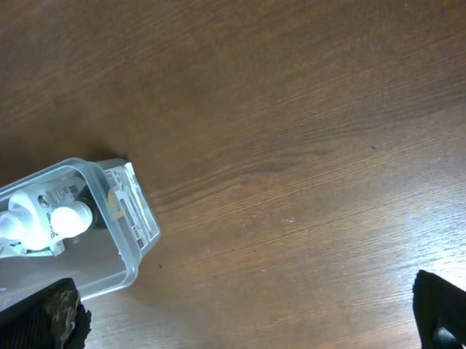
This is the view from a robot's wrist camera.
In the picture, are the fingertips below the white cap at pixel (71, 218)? Yes.
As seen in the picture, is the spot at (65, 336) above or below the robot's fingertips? Below.
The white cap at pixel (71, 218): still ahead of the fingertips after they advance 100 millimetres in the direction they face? Yes.
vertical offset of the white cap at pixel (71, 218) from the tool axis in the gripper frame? 80 millimetres down.
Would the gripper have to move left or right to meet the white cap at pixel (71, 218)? Left.
